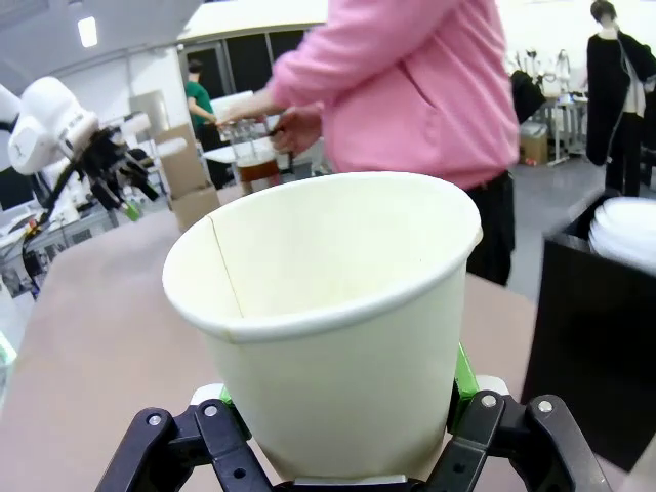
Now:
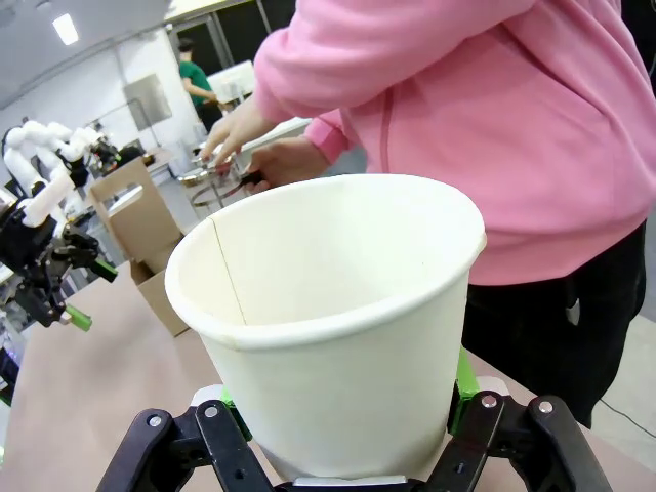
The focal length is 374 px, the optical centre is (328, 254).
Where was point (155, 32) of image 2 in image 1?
[166, 50]
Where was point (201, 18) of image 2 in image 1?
[211, 44]
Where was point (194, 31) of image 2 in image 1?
[203, 55]
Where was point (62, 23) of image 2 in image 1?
[85, 24]
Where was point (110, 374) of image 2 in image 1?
[137, 266]
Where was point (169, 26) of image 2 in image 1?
[180, 46]
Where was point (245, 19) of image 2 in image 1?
[251, 52]
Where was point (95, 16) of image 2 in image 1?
[116, 25]
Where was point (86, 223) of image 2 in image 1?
[89, 210]
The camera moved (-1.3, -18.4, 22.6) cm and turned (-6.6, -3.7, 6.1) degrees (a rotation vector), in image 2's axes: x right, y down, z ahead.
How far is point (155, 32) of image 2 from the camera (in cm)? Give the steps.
Same point in image 1: (166, 50)
Lens distortion: too large to triangulate
Depth ≈ 460.2 cm
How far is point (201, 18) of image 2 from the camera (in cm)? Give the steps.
Same point in image 1: (211, 44)
Lens distortion: too large to triangulate
Depth ≈ 485.2 cm
